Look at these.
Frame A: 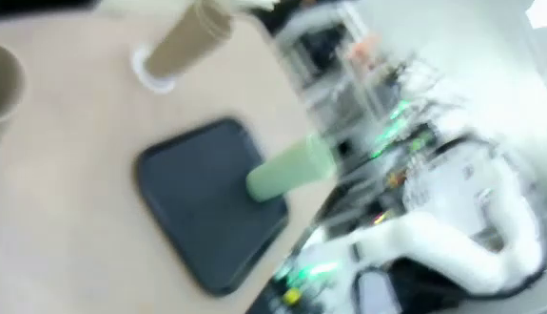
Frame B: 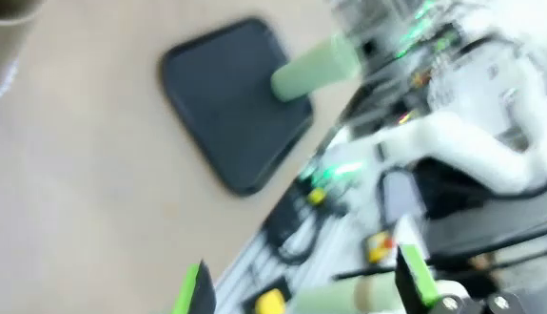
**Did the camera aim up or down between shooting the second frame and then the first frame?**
up

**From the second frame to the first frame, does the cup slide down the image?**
yes

